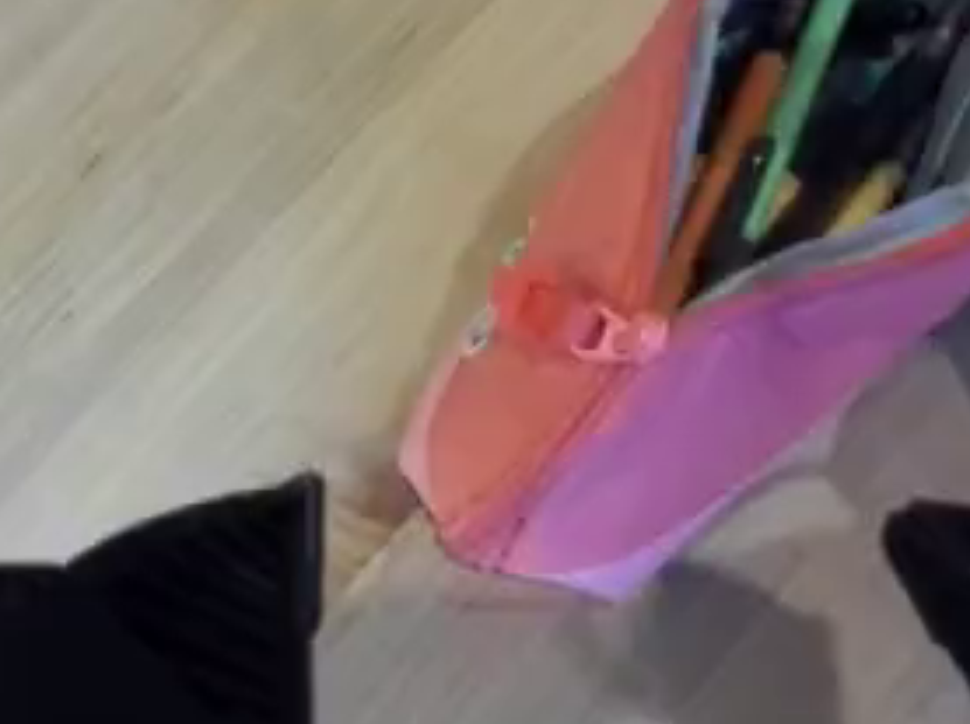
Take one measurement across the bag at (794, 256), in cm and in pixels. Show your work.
Actual span: about 9.3 cm
Opposite edges: (604, 104), (904, 345)
Span in the image = sqrt((904 - 604)^2 + (345 - 104)^2) = 385 px
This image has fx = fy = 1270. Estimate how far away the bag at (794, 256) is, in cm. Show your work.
Depth = focal length * actual span / span in the image = 1270 * 9.3 / 385 = 30.7 cm
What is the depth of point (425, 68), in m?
0.40
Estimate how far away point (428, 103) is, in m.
0.40
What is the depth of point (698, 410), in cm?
30.6
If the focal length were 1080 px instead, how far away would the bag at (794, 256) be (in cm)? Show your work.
Depth = focal length * actual span / span in the image = 1080 * 9.3 / 385 = 26.1 cm
